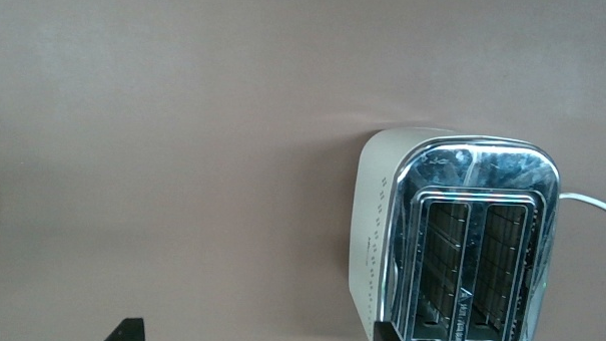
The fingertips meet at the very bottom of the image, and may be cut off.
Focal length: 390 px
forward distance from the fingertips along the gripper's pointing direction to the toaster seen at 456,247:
191 millimeters
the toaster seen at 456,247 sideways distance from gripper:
right 168 millimeters
